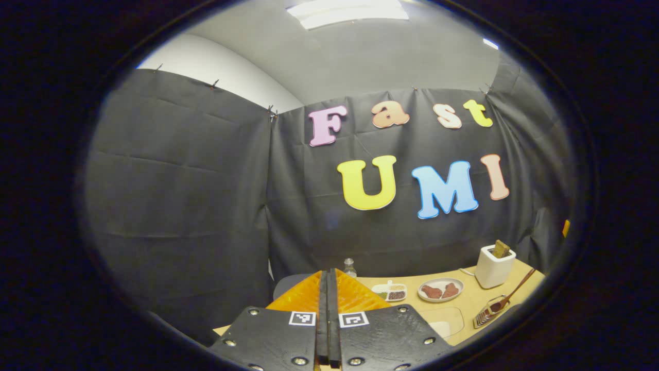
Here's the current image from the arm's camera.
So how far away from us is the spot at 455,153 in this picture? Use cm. That's 75.4 cm.
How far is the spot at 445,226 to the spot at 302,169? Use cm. Best guess: 98.1 cm.
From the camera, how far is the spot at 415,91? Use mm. It's 919 mm away.
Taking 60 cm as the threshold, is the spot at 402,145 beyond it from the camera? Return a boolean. true
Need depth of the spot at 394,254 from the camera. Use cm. Looks like 80.9 cm.
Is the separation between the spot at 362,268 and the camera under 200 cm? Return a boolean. true
